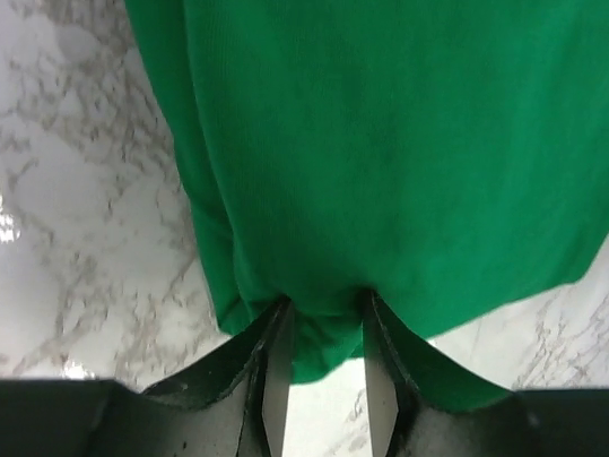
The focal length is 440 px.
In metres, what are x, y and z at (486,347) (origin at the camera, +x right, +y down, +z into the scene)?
(0.115, 0.075, 0.269)

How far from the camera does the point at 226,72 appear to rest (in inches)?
4.29

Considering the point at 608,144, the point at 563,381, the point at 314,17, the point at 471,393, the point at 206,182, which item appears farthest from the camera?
the point at 563,381

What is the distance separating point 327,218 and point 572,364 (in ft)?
1.066

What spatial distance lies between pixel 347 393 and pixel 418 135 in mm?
151

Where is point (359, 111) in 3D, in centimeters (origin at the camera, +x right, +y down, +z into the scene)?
(1.5, -3.2, 12.0)

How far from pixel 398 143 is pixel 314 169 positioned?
2.6 cm

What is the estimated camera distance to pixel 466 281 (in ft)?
0.558

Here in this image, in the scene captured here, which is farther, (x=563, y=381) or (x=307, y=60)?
(x=563, y=381)

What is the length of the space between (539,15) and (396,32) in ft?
0.142

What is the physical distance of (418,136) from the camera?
0.420 feet

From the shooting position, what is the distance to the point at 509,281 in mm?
186

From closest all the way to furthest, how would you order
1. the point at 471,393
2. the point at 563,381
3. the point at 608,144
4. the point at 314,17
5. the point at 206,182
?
the point at 471,393, the point at 314,17, the point at 206,182, the point at 608,144, the point at 563,381

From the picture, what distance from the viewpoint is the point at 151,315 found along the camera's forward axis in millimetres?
155

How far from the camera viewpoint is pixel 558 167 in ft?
0.515

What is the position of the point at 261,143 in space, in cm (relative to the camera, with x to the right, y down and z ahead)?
(-1.1, -2.2, 11.8)

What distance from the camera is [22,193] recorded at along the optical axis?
0.396 feet

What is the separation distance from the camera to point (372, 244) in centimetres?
14.1

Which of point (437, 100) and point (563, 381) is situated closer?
point (437, 100)

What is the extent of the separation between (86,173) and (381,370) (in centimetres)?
9.4

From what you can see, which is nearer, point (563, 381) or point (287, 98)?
point (287, 98)

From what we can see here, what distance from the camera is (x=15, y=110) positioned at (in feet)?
0.366
